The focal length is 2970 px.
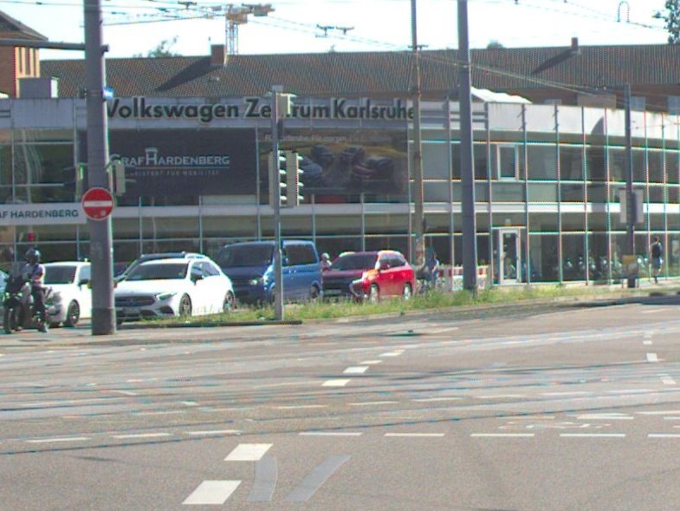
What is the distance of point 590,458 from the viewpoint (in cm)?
2118

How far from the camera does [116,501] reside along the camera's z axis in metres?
18.5

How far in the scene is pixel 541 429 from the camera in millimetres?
23735

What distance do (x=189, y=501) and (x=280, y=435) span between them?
5.00 metres

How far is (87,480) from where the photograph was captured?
1945cm

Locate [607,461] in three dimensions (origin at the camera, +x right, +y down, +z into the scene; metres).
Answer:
(1.89, 1.44, 20.83)

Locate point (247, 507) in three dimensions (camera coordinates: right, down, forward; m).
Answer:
(-0.56, 1.51, 17.93)

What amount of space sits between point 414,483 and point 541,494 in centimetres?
100

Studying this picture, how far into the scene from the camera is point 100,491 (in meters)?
19.2

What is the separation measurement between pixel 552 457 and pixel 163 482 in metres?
3.19

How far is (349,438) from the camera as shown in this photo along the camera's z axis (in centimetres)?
2303

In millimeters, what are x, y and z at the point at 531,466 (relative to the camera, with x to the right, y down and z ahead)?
(1323, 1450, 20497)

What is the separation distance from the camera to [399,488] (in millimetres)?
19034

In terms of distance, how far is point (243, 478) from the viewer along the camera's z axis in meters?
19.6

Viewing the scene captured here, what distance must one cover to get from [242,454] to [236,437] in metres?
1.62

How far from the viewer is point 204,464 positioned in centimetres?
2061
